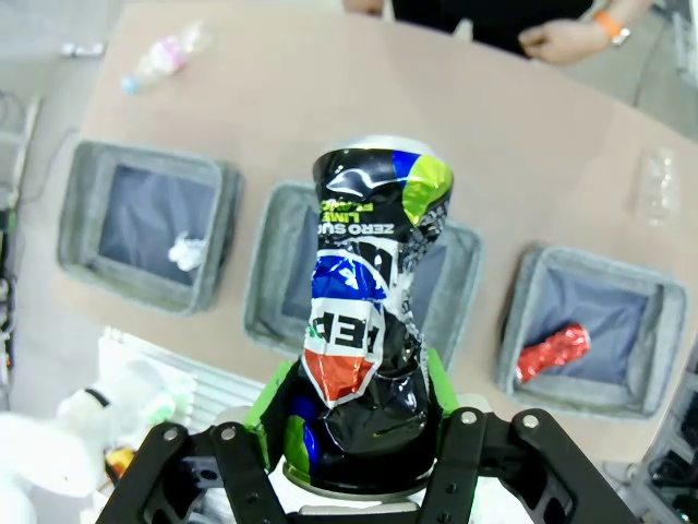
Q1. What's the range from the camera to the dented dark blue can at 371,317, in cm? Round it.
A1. 11cm

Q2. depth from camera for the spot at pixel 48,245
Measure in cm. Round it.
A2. 159cm

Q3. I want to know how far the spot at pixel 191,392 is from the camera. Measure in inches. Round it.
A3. 30in

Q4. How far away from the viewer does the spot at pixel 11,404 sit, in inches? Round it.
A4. 67in

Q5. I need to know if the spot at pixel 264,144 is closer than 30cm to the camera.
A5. No

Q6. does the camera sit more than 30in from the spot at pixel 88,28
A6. Yes

